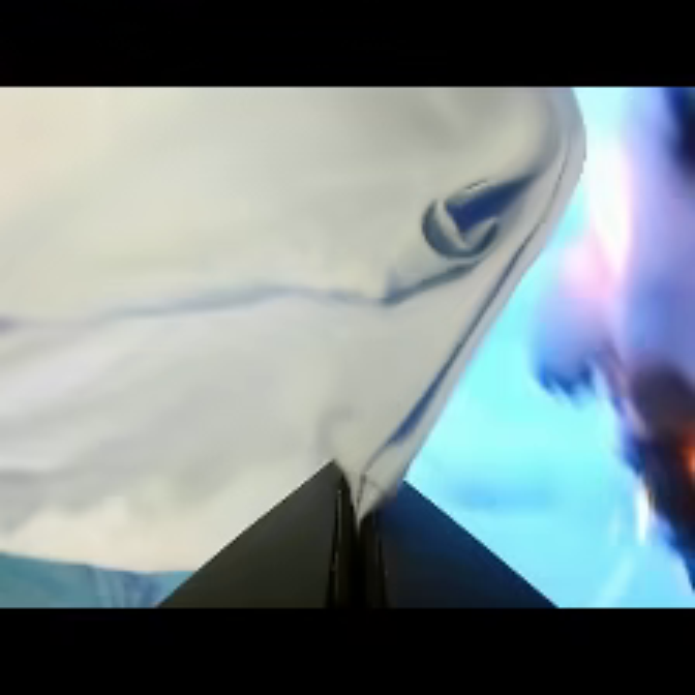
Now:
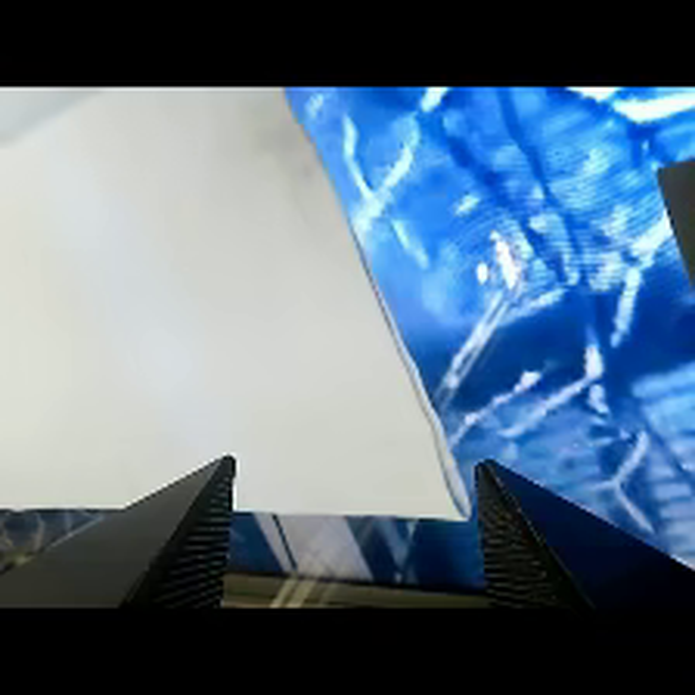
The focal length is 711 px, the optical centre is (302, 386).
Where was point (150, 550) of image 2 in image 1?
on the gripper
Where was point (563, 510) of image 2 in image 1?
on the gripper
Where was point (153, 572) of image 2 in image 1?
on the gripper
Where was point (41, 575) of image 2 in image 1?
on the gripper
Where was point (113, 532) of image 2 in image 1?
on the gripper
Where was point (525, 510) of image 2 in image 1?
on the gripper
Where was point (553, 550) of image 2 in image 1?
on the gripper
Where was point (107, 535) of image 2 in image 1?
on the gripper
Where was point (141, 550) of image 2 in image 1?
on the gripper
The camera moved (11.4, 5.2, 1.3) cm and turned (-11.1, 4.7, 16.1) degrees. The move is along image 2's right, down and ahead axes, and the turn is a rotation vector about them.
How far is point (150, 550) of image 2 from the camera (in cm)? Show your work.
Match in image 1: it moves with the camera, so can't triangulate
Depth by eye ≈ 12.4 cm
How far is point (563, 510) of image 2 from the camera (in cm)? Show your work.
Match in image 1: it moves with the camera, so can't triangulate
Depth by eye ≈ 14.1 cm
